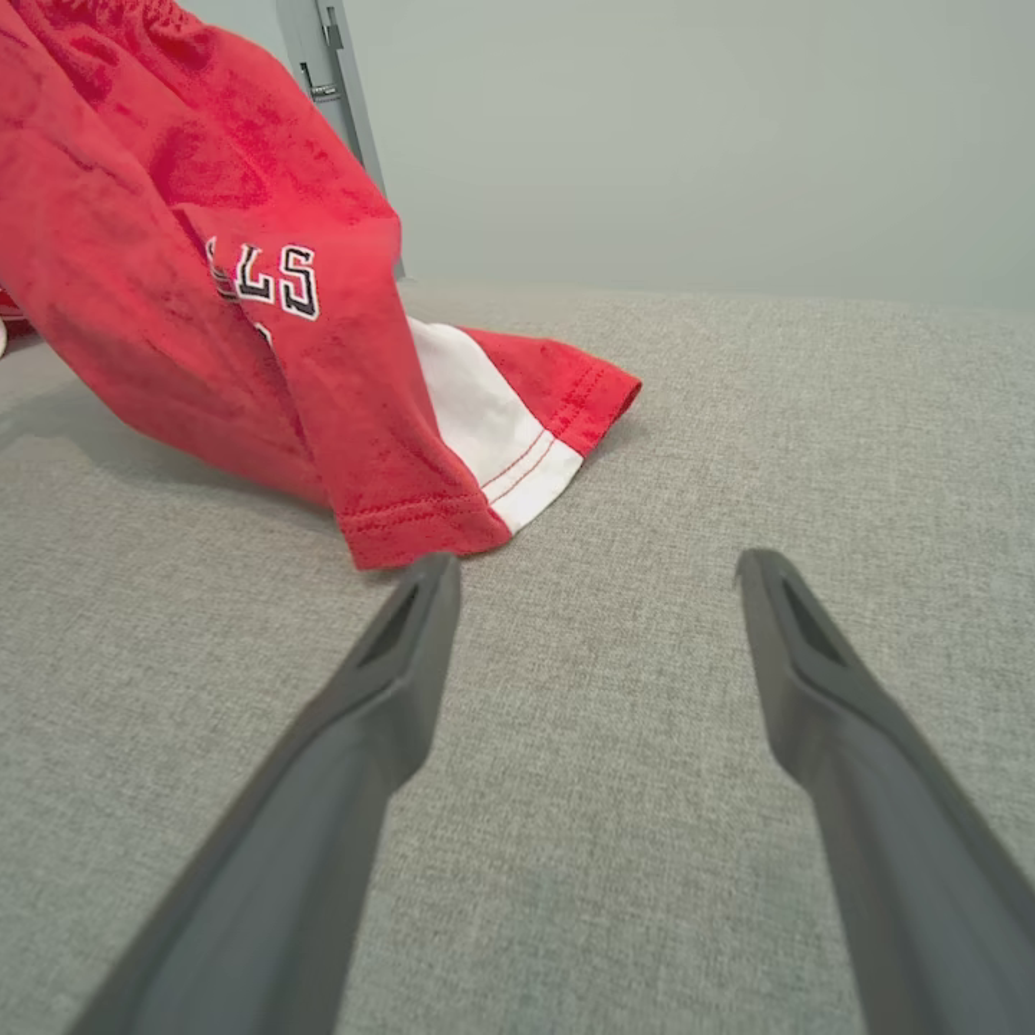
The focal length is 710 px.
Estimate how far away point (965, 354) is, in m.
0.298
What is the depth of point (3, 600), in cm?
21.5
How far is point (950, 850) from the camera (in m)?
0.062
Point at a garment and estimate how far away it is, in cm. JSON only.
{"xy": [145, 245], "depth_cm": 20.3}
